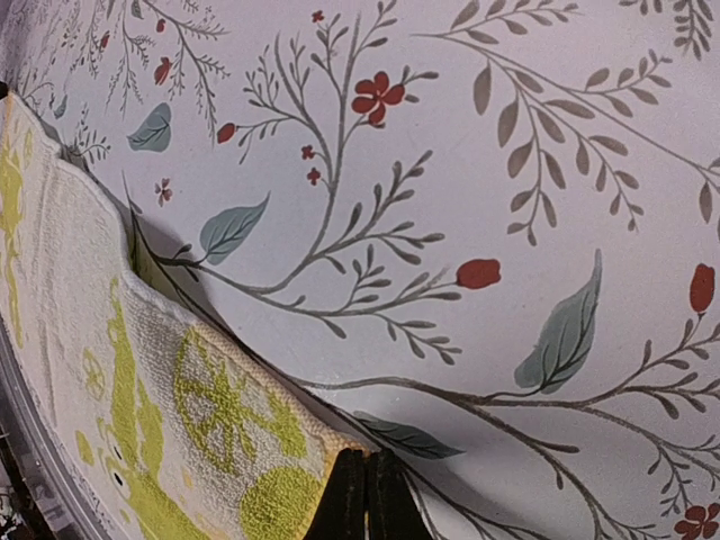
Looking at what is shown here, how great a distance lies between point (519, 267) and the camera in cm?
7.6

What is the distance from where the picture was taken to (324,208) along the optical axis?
0.313 ft

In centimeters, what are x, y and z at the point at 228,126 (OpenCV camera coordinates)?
(-4.1, -4.3, 10.8)

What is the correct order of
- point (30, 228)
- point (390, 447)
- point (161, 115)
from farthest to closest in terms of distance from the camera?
point (30, 228)
point (161, 115)
point (390, 447)

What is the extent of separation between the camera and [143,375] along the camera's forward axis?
0.141m

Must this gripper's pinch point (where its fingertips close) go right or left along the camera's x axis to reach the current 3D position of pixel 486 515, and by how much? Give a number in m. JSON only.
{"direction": "right", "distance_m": 0.032}

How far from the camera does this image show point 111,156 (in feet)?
0.474

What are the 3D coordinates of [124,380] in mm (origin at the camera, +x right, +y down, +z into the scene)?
(-114, 54, 154)

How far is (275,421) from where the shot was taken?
10.9 cm

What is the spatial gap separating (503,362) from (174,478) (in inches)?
6.10

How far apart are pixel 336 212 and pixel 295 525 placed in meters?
0.104

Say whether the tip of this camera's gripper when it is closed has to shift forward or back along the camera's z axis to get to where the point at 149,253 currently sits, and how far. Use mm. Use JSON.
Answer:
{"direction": "forward", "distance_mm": 41}

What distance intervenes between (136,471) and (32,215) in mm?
192

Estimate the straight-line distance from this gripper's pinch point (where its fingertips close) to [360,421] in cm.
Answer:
1.2

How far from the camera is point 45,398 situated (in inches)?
9.83

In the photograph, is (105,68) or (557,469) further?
(105,68)

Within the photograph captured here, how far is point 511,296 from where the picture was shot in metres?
0.077

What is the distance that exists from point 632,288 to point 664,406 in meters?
0.029

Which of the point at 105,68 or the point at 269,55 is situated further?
the point at 105,68

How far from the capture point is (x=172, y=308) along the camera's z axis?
0.122m

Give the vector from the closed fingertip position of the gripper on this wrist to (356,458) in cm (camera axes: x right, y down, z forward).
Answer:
(-0.3, -0.6, -0.8)

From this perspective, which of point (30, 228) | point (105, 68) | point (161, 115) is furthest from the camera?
point (30, 228)

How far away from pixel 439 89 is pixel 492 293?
0.047 meters

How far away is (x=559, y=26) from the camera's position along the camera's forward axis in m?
0.064

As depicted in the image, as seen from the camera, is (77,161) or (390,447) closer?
(390,447)

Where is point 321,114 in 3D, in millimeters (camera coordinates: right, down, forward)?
(-10, -39, 93)

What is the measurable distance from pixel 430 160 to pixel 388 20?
0.038 metres
